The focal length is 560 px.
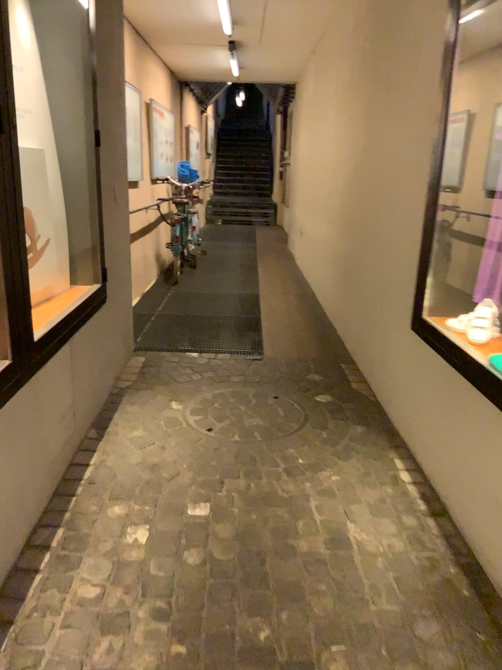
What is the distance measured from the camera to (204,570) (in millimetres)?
1804

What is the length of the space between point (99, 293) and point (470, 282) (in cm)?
170

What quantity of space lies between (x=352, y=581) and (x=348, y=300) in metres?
2.67

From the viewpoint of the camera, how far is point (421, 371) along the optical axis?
253 centimetres

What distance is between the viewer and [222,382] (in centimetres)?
340

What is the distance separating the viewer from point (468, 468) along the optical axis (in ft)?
6.55

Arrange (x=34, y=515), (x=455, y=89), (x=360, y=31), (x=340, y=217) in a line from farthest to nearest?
(x=340, y=217) → (x=360, y=31) → (x=455, y=89) → (x=34, y=515)

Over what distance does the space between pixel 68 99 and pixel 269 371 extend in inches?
76.4

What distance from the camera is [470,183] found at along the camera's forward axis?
92.0 inches

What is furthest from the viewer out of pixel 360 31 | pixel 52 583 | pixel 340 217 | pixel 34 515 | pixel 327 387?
pixel 340 217

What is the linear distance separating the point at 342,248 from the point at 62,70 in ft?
8.24

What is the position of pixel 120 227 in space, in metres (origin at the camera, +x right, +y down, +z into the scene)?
(-0.70, -0.54, 3.03)

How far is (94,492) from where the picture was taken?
220 cm

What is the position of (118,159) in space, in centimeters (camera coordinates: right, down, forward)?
(-67, -85, 283)

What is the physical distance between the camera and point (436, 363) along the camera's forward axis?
233cm

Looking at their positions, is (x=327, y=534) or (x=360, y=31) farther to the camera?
(x=360, y=31)

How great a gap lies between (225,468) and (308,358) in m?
1.58

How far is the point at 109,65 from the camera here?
260 cm

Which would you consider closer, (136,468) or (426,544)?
(426,544)

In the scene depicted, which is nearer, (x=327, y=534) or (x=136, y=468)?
(x=327, y=534)

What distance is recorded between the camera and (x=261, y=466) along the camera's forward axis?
2.46m

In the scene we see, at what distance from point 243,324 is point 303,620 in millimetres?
3110

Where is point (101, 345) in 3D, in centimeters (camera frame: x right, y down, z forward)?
(-77, 9, 289)
